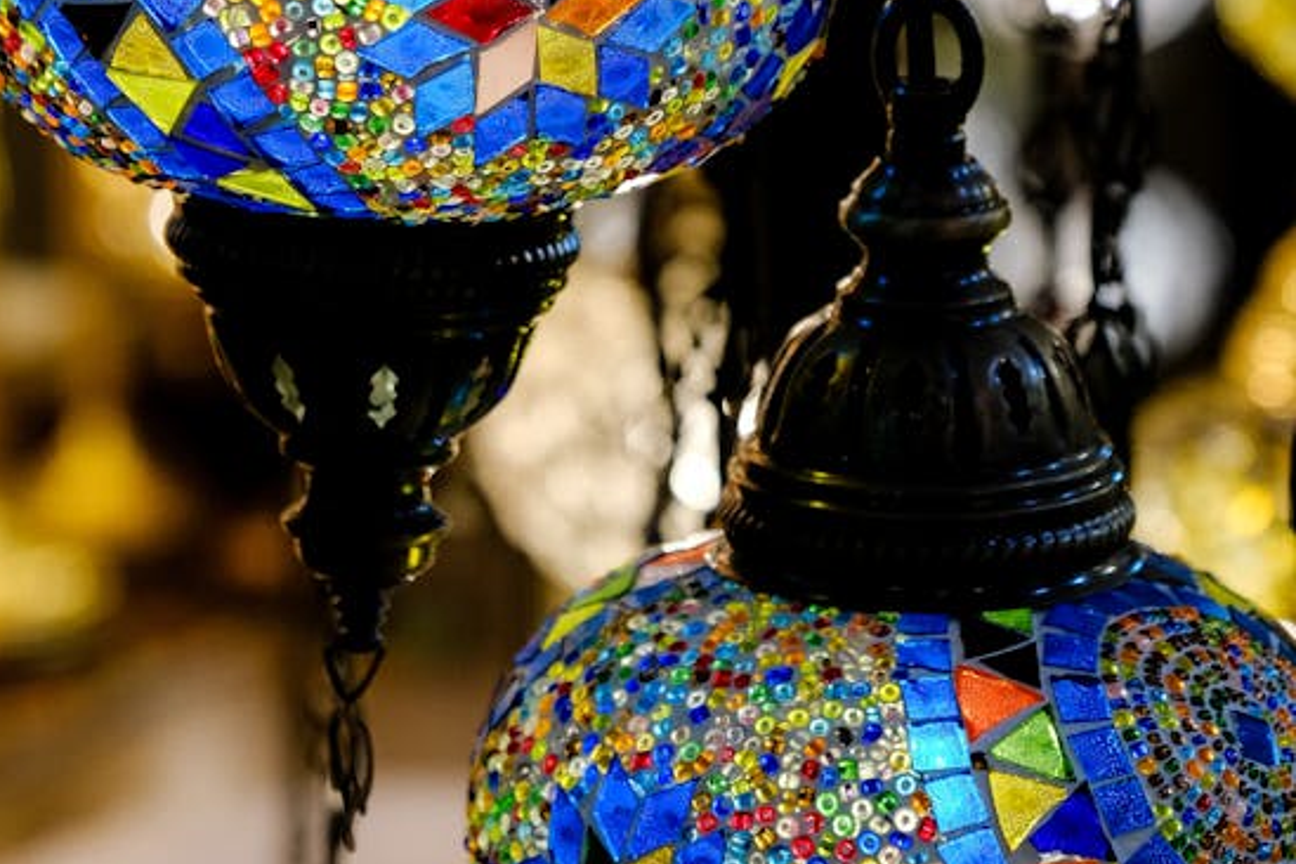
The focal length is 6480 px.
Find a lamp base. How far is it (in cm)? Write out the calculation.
Location: (369, 367)
Opposite edges: (369, 218), (369, 648)
Span in pixels = 648 - 218 = 430 px
Real span ≈ 8.3 cm
Depth = focal length · real span / span in pixels = 6480 · 8.3 / 430 = 125.1 cm
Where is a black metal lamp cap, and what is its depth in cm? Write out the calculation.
Location: (928, 402)
Opposite edges: (928, 8), (928, 607)
Span in pixels = 607 - 8 = 599 px
Real span ≈ 10.7 cm
Depth = focal length · real span / span in pixels = 6480 · 10.7 / 599 = 115.8 cm
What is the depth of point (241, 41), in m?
1.152
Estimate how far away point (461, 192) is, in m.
1.164
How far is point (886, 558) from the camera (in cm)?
114.5
